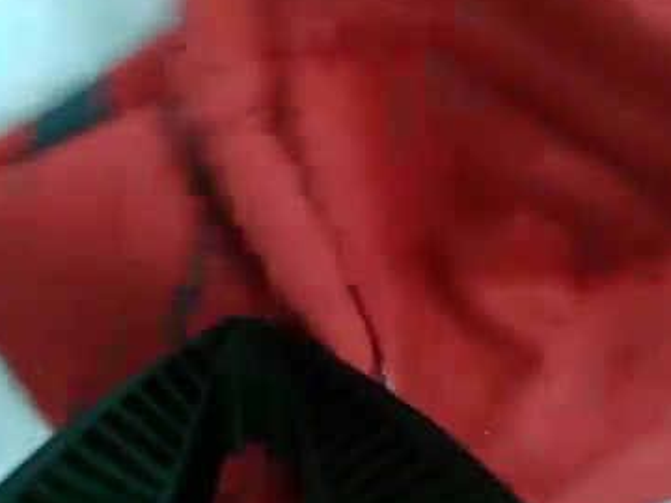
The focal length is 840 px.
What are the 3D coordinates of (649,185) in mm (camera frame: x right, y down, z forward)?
(51, -11, 140)

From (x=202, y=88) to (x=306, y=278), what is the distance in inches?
1.36

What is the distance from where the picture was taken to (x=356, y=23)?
12.9cm

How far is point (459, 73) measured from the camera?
0.134 m

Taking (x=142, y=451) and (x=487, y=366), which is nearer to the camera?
(x=142, y=451)

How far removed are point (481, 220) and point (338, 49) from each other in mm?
38

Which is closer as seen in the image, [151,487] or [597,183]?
[151,487]

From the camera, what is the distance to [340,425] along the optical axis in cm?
10.6

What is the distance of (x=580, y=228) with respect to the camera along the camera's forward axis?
5.68 inches

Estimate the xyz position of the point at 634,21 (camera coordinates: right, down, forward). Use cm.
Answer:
(4.4, -3.4, 12.5)

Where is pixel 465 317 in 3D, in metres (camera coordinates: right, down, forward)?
(0.023, 0.012, 0.148)

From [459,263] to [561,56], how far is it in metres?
0.038

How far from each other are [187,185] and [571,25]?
0.064 m

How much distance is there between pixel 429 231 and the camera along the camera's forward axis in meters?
0.143

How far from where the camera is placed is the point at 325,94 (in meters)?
0.132

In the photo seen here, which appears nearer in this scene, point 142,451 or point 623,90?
point 142,451

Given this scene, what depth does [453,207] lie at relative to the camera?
5.60 inches

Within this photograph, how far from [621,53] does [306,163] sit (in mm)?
51

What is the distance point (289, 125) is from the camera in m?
0.133

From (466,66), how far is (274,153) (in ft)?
0.110

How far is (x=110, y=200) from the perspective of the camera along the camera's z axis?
134 millimetres
